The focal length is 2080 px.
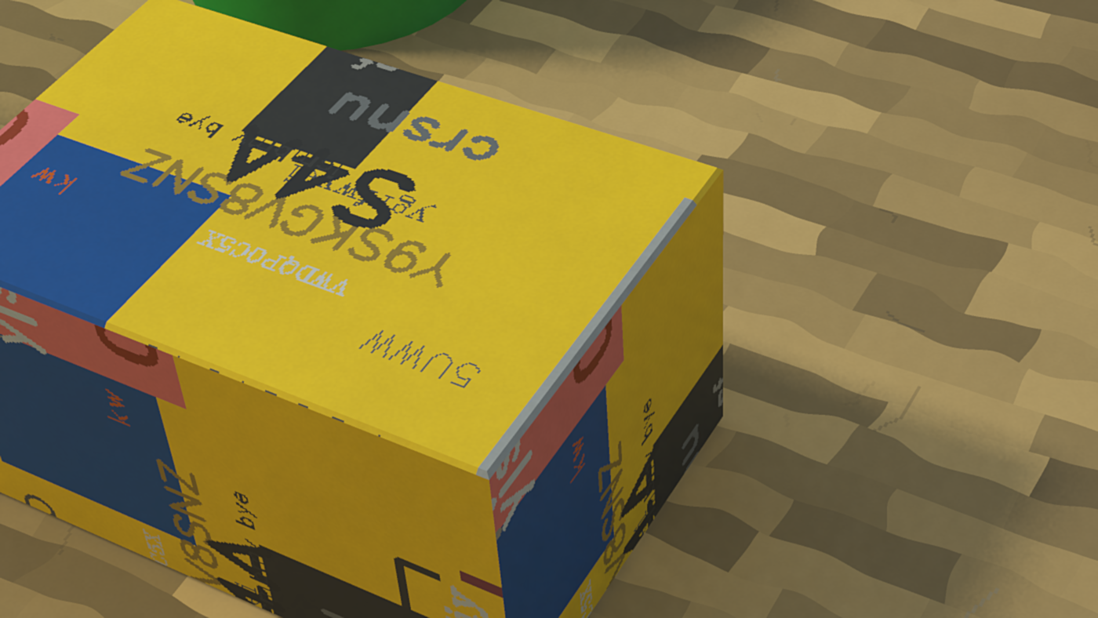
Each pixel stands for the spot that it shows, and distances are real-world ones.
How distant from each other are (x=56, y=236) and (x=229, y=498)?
54 millimetres

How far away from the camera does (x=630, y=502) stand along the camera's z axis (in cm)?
37.4

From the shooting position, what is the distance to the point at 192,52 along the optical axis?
1.298ft

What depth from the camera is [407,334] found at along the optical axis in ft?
1.10

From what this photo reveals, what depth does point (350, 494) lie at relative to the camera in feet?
1.11

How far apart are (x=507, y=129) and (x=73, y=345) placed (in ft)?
0.28

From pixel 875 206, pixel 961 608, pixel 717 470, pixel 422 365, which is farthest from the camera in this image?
pixel 875 206

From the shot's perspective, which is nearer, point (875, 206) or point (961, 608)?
point (961, 608)

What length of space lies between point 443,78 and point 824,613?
0.584ft

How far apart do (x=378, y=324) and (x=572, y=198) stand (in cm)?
4.3

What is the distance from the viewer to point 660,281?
0.35m

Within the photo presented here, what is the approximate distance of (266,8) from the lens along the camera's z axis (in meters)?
0.49

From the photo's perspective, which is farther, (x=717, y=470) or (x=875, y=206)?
(x=875, y=206)

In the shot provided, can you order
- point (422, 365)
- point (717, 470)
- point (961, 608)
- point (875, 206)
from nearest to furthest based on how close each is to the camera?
point (422, 365), point (961, 608), point (717, 470), point (875, 206)

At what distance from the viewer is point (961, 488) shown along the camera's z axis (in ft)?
1.28

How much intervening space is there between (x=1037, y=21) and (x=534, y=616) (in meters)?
0.22

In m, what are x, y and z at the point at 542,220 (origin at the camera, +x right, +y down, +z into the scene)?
(-0.001, -0.015, 0.355)

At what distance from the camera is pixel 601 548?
36.9 centimetres

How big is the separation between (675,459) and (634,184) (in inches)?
2.30

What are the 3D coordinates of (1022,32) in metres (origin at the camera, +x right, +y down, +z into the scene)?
(0.112, -0.065, 0.491)

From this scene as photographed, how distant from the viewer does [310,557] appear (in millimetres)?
358

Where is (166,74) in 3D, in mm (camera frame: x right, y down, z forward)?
(-72, -44, 391)

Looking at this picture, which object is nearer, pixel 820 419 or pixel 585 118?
pixel 820 419
